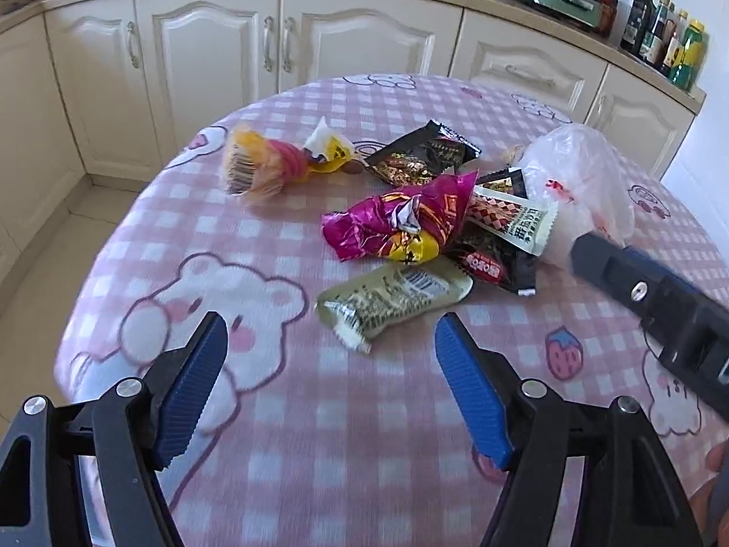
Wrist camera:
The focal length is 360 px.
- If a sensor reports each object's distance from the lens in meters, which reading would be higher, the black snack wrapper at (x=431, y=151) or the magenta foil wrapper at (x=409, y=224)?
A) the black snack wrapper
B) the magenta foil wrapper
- A)
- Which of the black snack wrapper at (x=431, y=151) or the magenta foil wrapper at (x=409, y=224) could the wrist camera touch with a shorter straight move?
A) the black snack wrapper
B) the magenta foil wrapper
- B)
